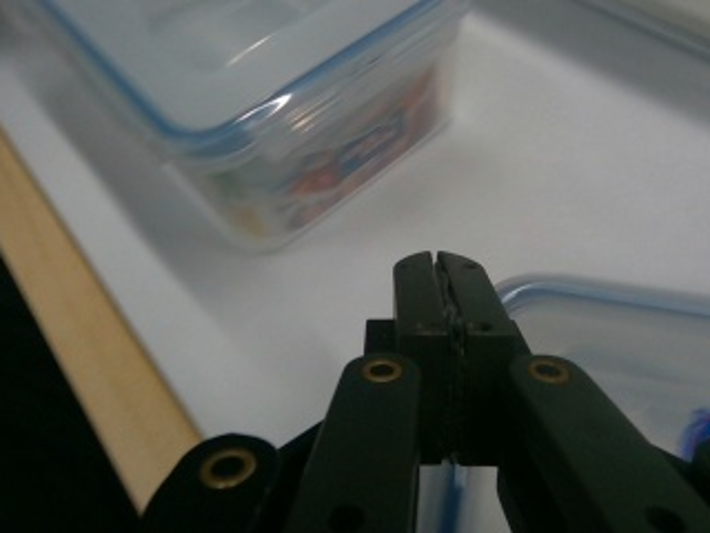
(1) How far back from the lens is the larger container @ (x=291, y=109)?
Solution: Estimated at 6.4 in.
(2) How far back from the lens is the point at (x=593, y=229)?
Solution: Estimated at 7.1 in.
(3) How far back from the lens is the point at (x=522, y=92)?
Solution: Estimated at 8.8 in.
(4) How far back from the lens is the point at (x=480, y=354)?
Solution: Estimated at 3.0 in.
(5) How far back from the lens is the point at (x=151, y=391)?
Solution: Estimated at 7.0 in.
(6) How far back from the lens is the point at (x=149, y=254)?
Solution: Estimated at 8.1 in.
